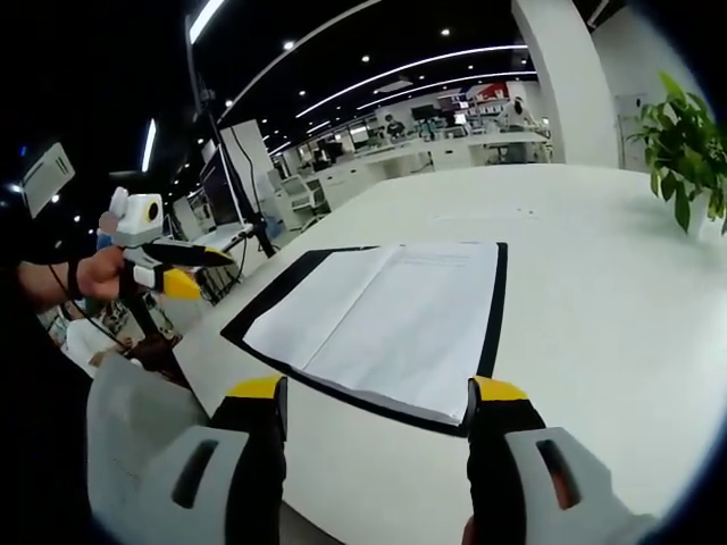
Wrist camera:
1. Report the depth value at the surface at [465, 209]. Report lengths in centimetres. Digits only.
54
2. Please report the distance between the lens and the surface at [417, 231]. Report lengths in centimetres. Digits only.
51
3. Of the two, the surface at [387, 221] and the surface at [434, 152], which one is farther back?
surface at [434, 152]
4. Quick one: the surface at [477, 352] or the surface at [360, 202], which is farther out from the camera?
surface at [360, 202]
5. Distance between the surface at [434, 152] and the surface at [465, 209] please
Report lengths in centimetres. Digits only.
194
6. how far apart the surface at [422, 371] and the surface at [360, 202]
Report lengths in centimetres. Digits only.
82
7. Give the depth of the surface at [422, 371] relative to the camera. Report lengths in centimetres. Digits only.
21
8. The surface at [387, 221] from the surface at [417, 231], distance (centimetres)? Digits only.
13
